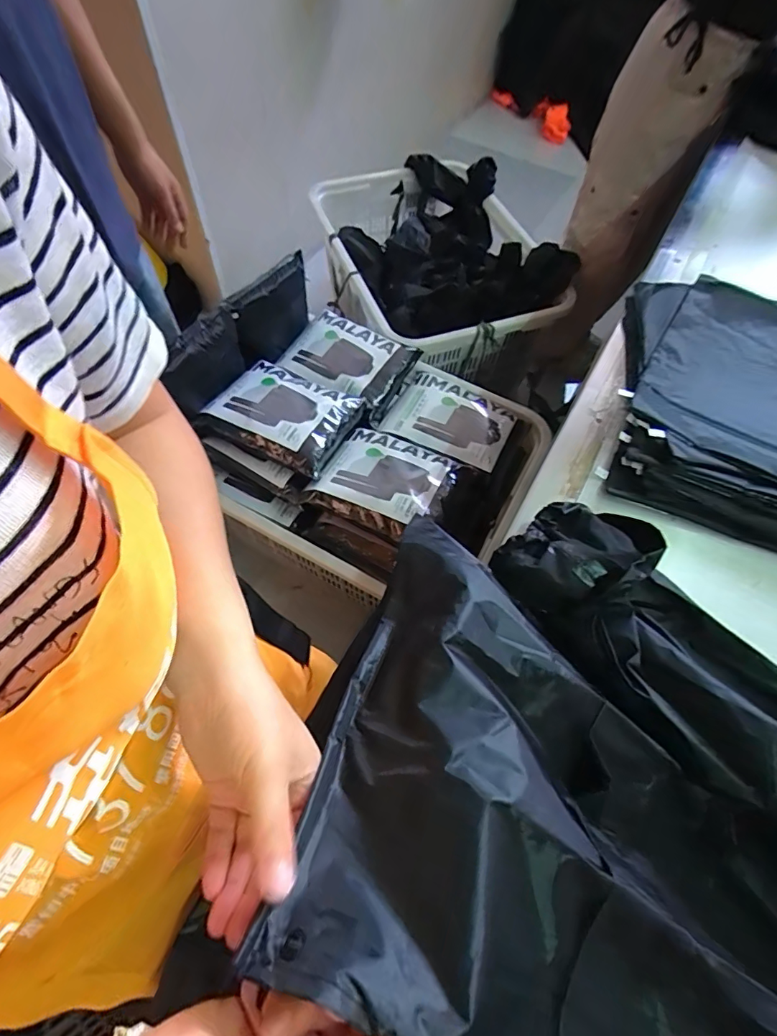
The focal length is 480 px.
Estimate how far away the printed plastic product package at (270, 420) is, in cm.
102.3
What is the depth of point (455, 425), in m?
1.07
